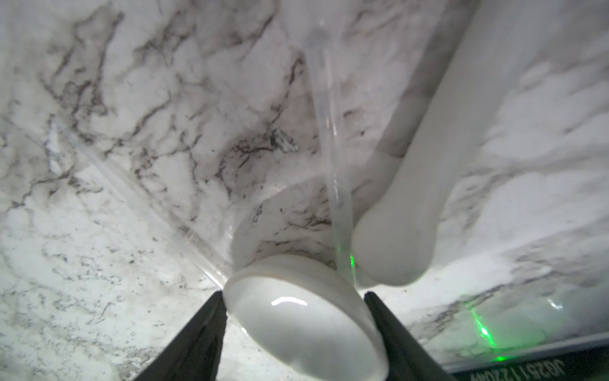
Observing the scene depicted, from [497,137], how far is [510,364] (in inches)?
5.43

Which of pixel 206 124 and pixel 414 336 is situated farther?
pixel 414 336

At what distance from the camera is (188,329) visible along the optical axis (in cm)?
7.1

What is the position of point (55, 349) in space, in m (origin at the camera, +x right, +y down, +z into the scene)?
(-0.182, 0.119, 0.162)

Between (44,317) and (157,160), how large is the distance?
15.8cm

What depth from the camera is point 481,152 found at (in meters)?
0.07

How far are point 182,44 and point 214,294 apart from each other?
8.7 cm

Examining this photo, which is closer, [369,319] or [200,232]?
[369,319]

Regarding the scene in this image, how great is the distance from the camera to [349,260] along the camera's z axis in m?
0.09

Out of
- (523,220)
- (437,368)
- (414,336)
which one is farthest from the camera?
(414,336)

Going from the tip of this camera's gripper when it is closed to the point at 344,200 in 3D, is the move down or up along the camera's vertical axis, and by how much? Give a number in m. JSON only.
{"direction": "up", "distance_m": 0.044}

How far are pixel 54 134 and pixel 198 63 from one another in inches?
2.48

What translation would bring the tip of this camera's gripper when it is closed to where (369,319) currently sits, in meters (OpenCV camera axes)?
(0.027, -0.006, -0.021)

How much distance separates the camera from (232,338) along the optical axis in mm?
133

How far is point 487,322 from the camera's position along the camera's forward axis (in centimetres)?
10.6

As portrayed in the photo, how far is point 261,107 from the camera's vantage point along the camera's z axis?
0.07 metres

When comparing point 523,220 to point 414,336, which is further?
point 414,336

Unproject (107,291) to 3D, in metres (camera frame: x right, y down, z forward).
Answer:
(-0.106, 0.058, 0.121)

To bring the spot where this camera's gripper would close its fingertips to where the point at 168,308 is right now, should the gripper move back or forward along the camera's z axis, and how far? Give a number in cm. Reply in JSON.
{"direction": "forward", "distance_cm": 2.9}

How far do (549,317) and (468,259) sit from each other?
0.191 feet

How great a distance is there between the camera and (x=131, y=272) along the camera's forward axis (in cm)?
11.1

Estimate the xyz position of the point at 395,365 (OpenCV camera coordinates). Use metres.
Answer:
(0.032, 0.055, 0.068)

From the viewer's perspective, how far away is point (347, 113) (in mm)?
66

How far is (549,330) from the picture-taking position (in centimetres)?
10.6

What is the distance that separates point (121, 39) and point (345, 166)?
76 mm

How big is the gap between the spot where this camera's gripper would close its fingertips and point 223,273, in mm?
37

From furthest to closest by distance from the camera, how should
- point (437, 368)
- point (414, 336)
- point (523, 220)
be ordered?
1. point (414, 336)
2. point (523, 220)
3. point (437, 368)
